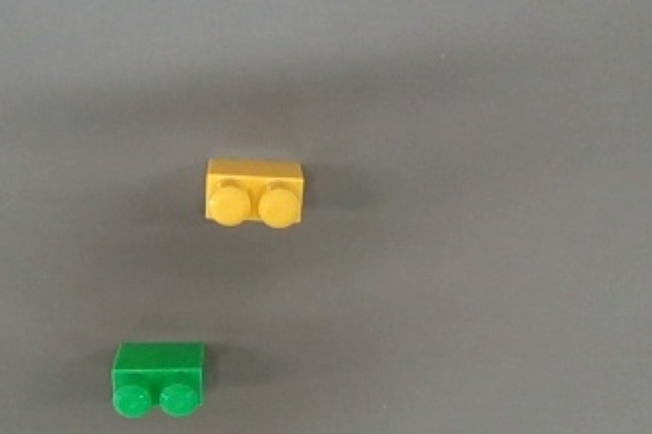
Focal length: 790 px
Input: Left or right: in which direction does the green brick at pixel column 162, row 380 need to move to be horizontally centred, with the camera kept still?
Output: right
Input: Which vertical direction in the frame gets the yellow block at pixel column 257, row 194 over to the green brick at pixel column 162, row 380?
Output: down
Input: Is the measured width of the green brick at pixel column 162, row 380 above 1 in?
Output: yep
